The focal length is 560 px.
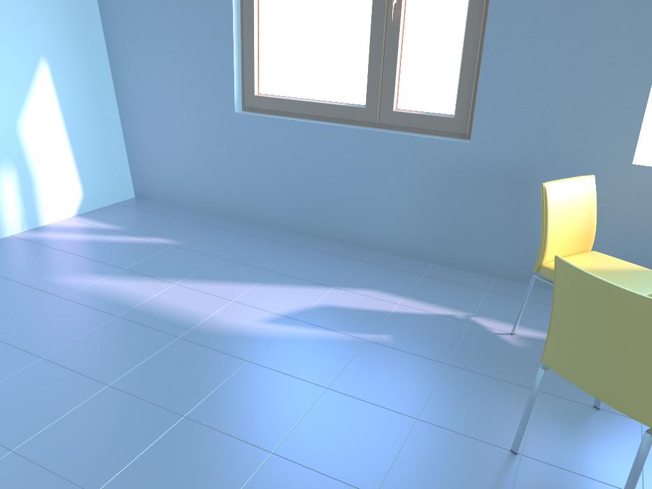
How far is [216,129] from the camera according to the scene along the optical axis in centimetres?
364

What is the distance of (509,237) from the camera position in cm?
299

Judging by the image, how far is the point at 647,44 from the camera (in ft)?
8.04

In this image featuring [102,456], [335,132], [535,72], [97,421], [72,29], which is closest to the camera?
[102,456]

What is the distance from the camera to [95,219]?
3699mm

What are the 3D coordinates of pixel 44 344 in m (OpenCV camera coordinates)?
(-1.16, 0.41, 2.31)

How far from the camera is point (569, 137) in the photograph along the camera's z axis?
2.71 meters

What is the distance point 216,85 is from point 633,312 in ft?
9.26

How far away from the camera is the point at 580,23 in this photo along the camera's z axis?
2.54 m

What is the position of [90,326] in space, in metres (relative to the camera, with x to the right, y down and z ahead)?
(-1.02, 0.36, 2.45)

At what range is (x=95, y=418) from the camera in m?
1.91

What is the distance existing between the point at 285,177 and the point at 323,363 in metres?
1.55

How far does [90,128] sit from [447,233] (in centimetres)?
244

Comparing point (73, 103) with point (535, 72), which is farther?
point (73, 103)

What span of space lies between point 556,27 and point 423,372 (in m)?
1.68

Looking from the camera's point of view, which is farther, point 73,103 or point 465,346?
point 73,103

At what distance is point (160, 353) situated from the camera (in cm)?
228

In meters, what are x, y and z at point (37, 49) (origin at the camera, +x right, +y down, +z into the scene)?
(-1.73, -1.17, 3.39)

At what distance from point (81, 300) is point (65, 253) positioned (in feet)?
2.08

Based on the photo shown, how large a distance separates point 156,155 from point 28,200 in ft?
2.89

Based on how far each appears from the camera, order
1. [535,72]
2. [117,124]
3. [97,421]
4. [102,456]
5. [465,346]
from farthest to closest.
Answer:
[117,124], [535,72], [465,346], [97,421], [102,456]

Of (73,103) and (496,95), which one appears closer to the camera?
(496,95)

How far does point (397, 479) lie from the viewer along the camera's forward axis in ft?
5.61
